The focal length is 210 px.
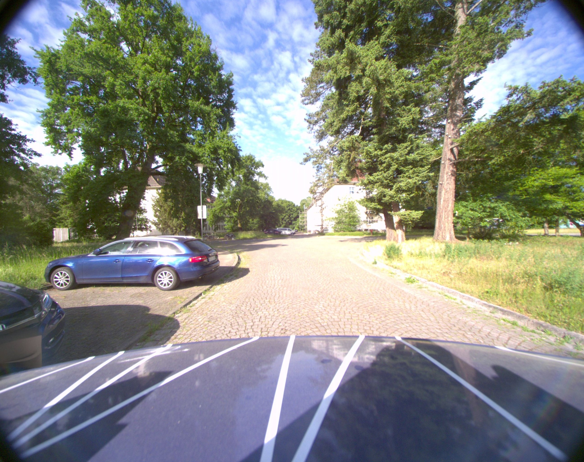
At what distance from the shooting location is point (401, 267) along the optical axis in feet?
26.1

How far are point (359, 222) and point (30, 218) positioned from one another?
1756 inches

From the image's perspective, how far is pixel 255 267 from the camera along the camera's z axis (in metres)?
9.47

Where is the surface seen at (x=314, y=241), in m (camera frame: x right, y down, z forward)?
(2.65, 1.00, 25.22)

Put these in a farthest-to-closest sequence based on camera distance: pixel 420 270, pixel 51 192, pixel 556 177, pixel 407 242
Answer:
1. pixel 51 192
2. pixel 556 177
3. pixel 407 242
4. pixel 420 270

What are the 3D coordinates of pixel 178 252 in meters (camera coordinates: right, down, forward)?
(-3.13, 0.51, 5.62)

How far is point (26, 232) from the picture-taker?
18743mm

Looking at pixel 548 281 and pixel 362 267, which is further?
pixel 362 267

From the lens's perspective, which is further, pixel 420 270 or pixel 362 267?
pixel 362 267

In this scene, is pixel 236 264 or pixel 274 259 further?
pixel 274 259

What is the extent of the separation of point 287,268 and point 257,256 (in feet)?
15.9

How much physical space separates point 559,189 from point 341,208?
2703 centimetres

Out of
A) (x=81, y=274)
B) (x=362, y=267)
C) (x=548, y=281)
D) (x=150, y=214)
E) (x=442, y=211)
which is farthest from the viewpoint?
(x=150, y=214)

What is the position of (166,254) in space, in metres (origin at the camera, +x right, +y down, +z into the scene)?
(-3.58, 0.59, 5.78)

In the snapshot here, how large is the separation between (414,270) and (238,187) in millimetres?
57243

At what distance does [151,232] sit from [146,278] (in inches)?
2000

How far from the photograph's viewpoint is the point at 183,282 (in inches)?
215

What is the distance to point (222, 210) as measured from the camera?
53.9m

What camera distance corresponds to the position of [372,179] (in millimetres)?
12776

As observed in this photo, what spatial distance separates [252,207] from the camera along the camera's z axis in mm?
59284

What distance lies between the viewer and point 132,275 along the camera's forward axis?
5.39 m

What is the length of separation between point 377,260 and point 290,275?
4742 mm

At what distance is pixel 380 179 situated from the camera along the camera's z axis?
485 inches
